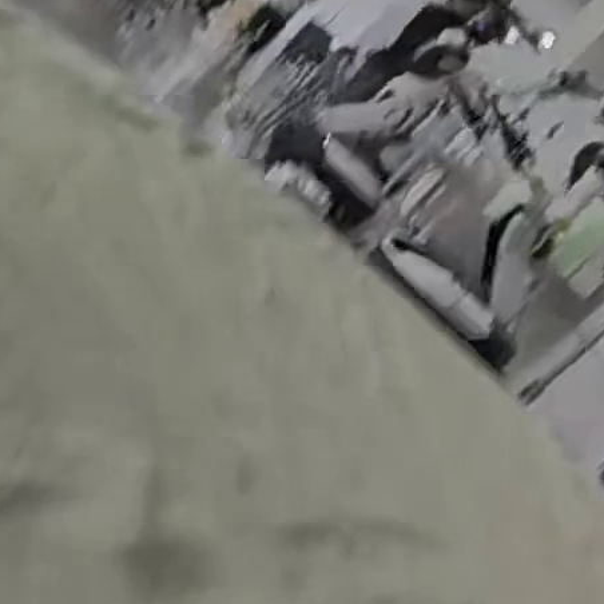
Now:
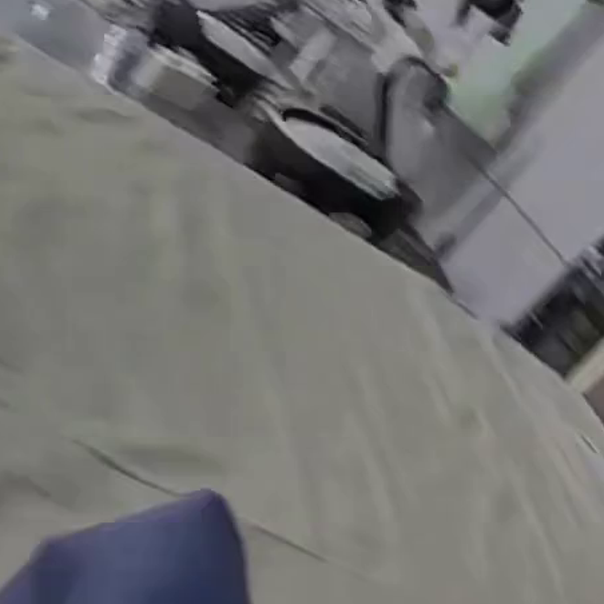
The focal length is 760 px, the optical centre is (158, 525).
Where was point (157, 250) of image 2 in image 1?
[362, 356]
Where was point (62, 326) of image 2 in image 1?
[316, 408]
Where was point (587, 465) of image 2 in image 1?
out of view
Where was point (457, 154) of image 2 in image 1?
[550, 305]
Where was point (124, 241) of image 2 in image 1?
[340, 343]
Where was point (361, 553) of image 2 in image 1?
out of view
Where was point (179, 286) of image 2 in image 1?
[385, 392]
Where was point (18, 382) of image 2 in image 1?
[298, 450]
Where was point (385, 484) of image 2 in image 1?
[545, 597]
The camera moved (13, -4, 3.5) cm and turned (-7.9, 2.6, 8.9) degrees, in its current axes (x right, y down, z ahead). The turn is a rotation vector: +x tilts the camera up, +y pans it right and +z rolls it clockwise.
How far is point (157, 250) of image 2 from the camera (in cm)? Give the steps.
Same point in image 1: (362, 356)
Lens distortion: too large to triangulate
Depth by eye ≈ 63.5 cm
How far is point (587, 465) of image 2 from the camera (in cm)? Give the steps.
Same point in image 1: out of view, so can't triangulate
Depth by eye ≈ 101.5 cm
